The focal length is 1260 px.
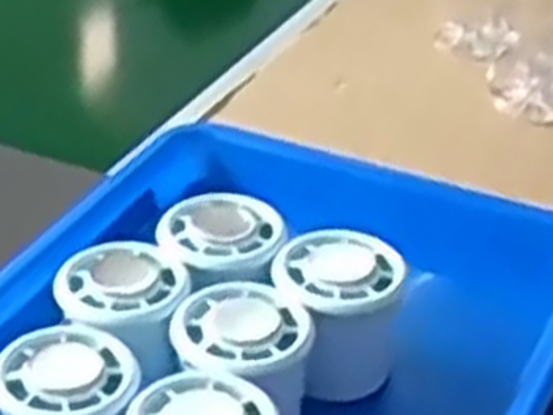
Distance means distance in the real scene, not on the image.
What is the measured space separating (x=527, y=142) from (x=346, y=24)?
0.166 meters

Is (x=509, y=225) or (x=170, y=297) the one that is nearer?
(x=170, y=297)

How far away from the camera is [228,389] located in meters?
0.480

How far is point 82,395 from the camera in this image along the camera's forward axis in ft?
1.552

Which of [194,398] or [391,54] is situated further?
[391,54]

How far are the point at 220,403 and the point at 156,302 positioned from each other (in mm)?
71

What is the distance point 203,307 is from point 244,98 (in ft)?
1.145

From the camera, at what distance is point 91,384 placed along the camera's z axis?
479 mm

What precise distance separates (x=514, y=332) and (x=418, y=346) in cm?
6.4

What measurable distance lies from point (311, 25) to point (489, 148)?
16.2 cm

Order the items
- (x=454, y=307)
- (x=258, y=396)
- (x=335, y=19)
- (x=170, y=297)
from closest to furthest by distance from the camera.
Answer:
(x=258, y=396)
(x=170, y=297)
(x=454, y=307)
(x=335, y=19)

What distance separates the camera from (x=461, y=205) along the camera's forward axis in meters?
0.685

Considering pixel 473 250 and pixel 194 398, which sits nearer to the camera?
pixel 194 398

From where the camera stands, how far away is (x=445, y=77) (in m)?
0.849

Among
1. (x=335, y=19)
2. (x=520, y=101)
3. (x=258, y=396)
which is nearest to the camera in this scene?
(x=258, y=396)

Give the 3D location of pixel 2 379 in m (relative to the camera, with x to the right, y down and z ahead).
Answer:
(-0.106, 0.067, 0.478)

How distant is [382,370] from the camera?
57.6cm

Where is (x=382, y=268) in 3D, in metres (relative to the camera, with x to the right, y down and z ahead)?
(0.046, 0.027, 0.554)

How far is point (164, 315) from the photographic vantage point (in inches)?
20.54

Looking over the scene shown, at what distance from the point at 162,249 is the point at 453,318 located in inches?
6.73

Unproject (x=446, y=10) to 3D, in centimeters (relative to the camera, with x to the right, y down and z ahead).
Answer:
(11.7, -13.6, 89.2)

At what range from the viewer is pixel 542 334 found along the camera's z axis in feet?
2.062

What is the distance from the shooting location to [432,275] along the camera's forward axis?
0.689 meters
